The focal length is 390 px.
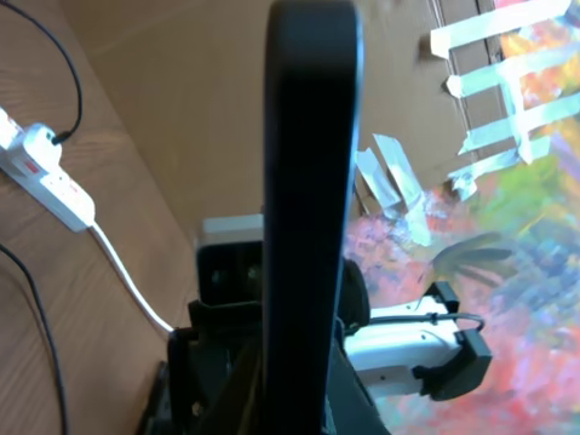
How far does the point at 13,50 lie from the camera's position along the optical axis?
57.7 cm

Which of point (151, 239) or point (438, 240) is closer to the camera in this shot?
point (151, 239)

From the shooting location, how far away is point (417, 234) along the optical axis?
104.3 centimetres

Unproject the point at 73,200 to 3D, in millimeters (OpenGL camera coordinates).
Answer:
(-295, 23, -524)

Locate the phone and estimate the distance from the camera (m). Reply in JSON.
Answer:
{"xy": [313, 181], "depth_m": 0.047}

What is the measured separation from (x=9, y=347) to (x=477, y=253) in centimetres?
105.2

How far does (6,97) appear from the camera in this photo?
515 millimetres

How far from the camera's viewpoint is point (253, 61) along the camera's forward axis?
2.821ft

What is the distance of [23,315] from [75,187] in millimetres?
203

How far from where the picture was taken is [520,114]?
0.949m

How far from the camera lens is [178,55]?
848 millimetres

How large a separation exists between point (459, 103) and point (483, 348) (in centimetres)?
68.5

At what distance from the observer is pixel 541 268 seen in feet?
3.622

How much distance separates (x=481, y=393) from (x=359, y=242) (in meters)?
0.670

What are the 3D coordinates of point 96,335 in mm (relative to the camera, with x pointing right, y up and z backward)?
(-250, -152, -497)

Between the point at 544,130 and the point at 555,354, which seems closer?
the point at 544,130

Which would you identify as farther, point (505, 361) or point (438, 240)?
point (505, 361)

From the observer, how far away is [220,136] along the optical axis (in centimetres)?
91.1
